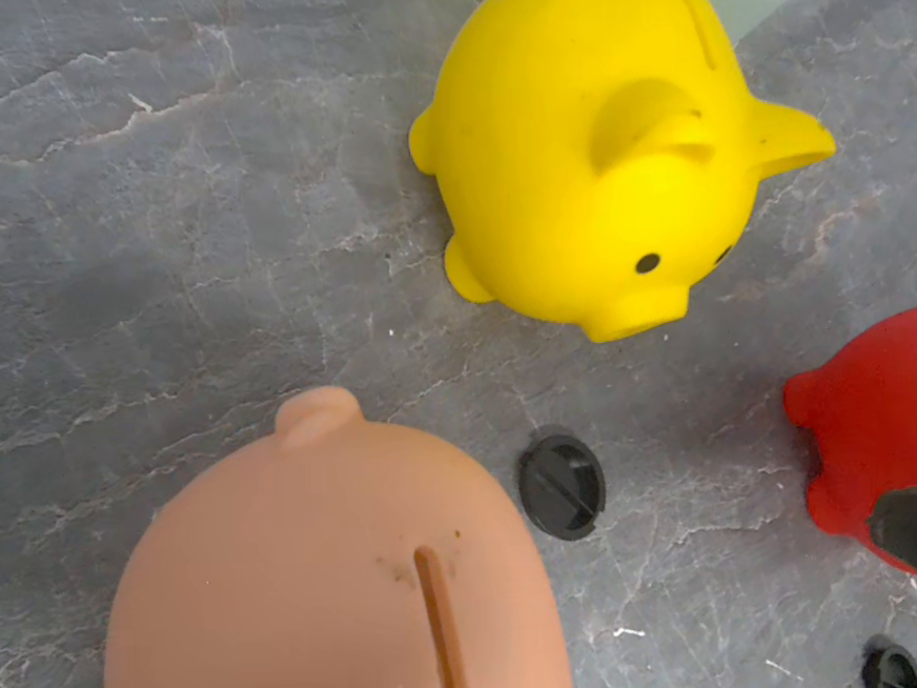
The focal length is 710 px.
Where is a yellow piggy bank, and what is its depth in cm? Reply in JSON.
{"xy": [596, 138], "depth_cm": 19.6}
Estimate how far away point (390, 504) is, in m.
0.14
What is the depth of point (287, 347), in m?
0.23
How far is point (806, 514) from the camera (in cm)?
33.8
